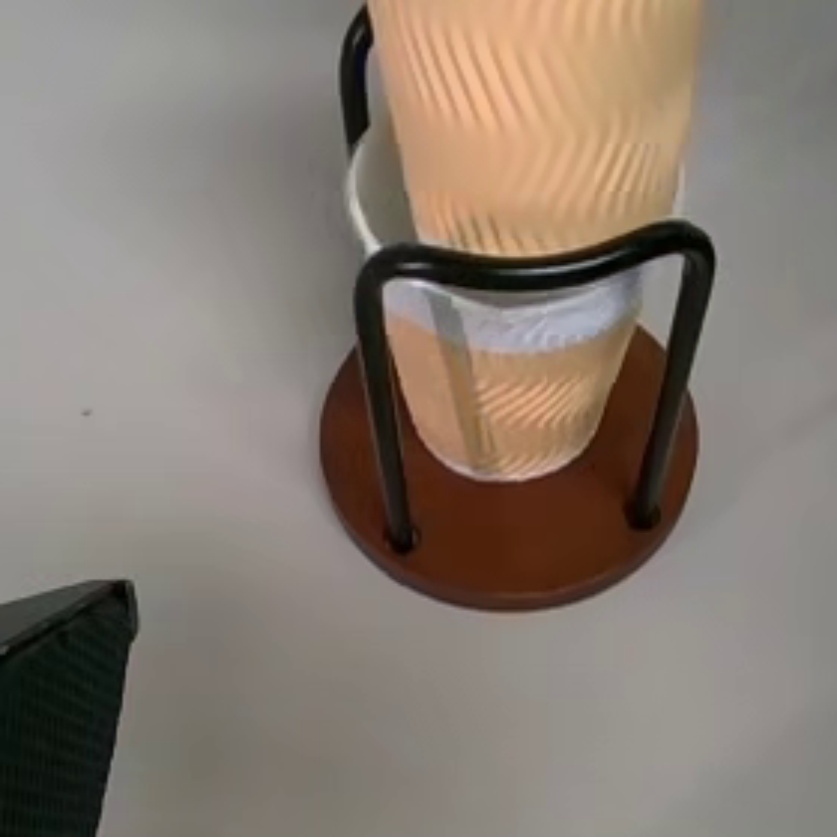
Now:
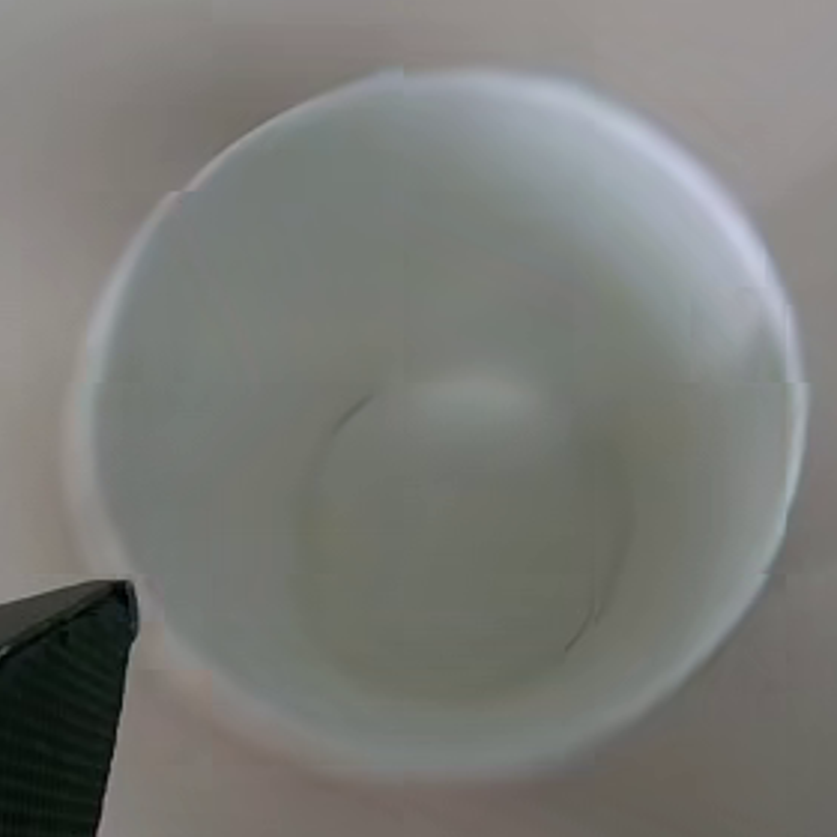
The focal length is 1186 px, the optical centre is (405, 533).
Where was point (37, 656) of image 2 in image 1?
on the gripper
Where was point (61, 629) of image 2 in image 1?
on the gripper
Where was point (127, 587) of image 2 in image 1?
on the gripper
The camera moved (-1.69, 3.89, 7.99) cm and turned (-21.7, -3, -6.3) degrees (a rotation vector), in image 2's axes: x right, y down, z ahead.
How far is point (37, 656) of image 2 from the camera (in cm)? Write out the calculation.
Match in image 1: it moves with the camera, so can't triangulate
Depth ≈ 8.0 cm
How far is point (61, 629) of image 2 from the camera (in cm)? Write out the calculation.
Match in image 1: it moves with the camera, so can't triangulate
Depth ≈ 8.6 cm
